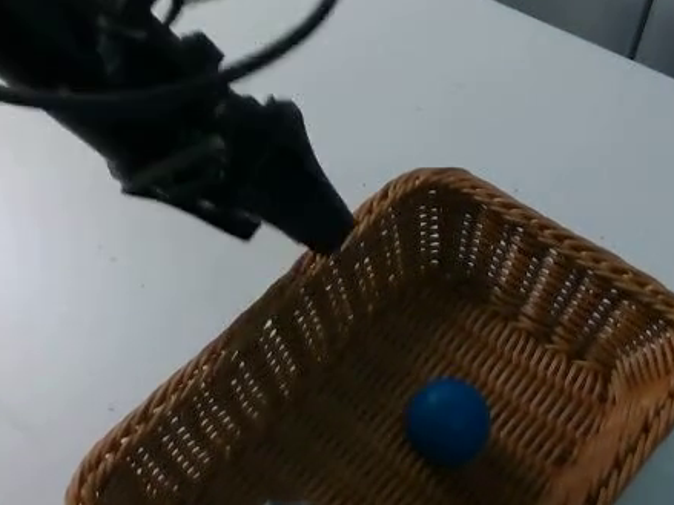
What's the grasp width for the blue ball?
41 millimeters
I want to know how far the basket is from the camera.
571 millimeters
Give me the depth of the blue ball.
475 millimeters
